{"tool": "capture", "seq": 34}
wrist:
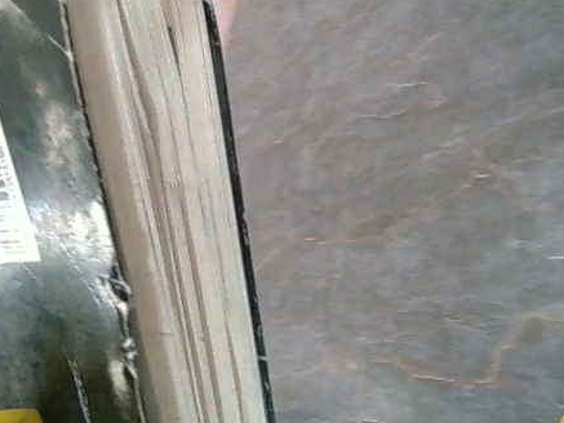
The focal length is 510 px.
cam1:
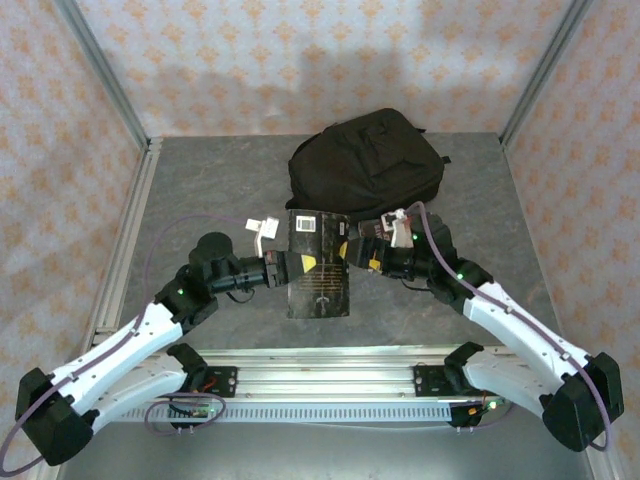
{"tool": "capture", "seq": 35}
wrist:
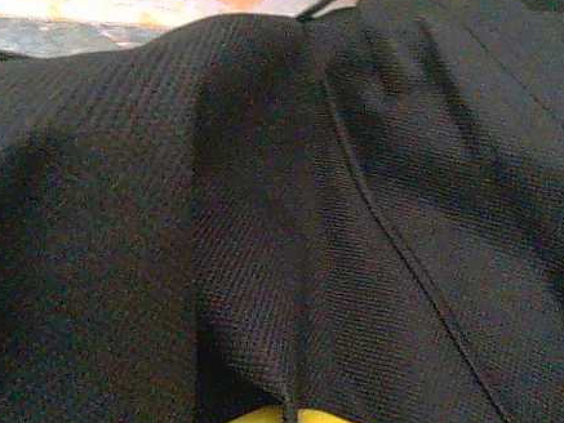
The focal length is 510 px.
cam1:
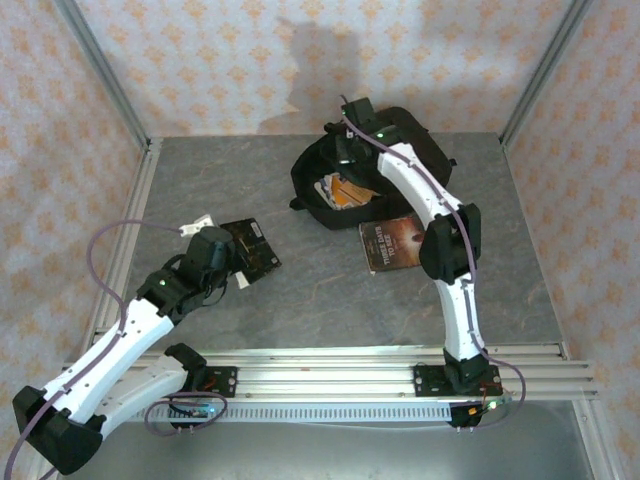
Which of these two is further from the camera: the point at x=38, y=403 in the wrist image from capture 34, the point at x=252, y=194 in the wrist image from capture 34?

The point at x=252, y=194 in the wrist image from capture 34.

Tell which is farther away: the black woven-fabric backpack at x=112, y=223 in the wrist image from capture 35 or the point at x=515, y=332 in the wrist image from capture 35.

The point at x=515, y=332 in the wrist image from capture 35.

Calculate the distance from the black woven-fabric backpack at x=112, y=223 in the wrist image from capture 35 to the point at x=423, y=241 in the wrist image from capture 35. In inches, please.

Approx. 3.8 inches.

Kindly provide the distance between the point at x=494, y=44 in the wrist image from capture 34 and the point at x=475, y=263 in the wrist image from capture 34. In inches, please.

Approx. 5.5 inches.

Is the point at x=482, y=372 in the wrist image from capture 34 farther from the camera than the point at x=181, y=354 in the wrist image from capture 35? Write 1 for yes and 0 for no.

1

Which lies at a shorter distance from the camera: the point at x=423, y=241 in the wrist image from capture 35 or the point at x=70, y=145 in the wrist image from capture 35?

The point at x=70, y=145 in the wrist image from capture 35.

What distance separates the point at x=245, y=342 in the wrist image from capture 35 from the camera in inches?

Approx. 3.4 inches.

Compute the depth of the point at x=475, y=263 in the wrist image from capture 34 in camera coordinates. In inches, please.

Approx. 11.6 inches.

